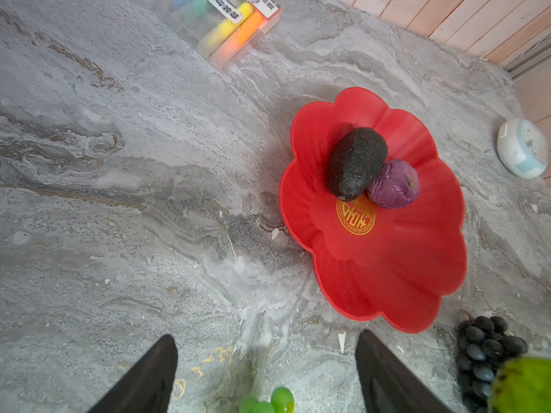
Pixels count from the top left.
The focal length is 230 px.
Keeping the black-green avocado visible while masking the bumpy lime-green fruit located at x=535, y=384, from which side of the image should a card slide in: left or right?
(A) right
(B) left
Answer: (A) right
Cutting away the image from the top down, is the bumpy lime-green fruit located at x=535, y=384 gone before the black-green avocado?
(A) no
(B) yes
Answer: (A) no
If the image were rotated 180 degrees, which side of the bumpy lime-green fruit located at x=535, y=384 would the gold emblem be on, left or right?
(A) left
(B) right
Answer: (B) right
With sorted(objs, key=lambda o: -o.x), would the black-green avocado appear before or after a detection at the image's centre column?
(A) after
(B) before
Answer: (B) before
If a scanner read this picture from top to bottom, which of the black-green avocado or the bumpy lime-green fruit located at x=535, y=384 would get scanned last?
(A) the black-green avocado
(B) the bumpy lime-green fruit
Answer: (B) the bumpy lime-green fruit
